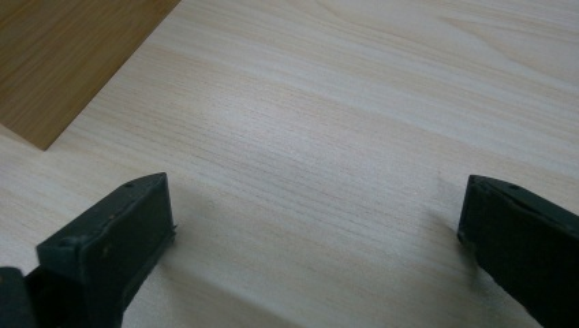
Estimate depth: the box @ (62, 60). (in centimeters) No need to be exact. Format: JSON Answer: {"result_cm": 11}
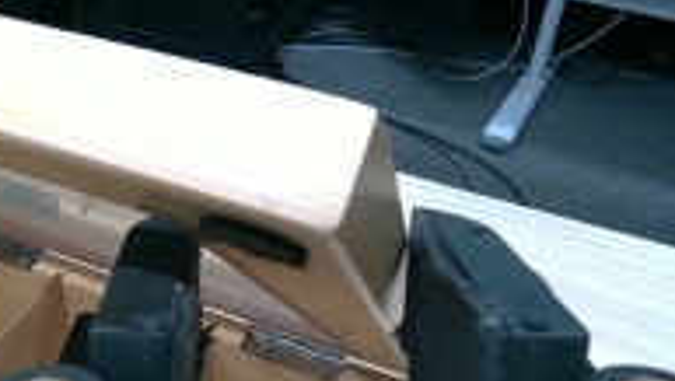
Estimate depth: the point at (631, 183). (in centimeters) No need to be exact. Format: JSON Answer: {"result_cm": 194}
